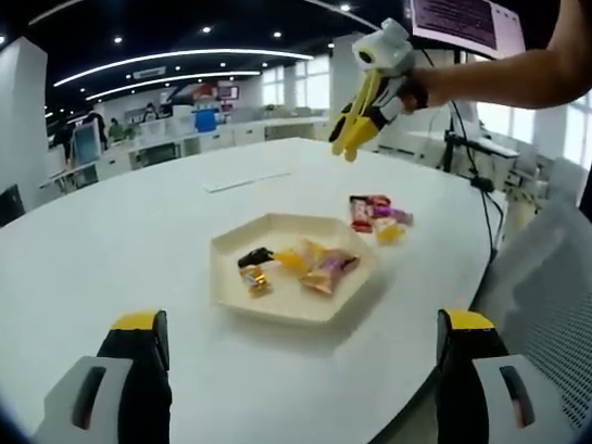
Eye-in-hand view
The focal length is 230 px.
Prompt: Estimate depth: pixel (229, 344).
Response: 7.7 inches.

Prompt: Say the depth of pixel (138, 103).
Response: 190.4 inches.

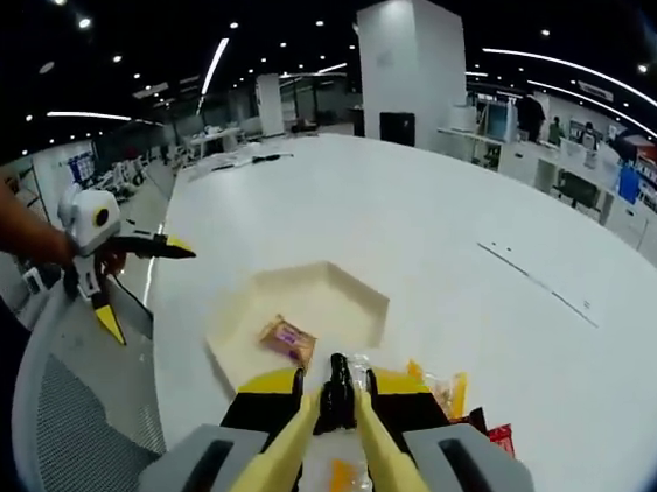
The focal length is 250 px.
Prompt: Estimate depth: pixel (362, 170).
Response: 33.2 inches.

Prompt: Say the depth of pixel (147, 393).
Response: 8.3 inches.

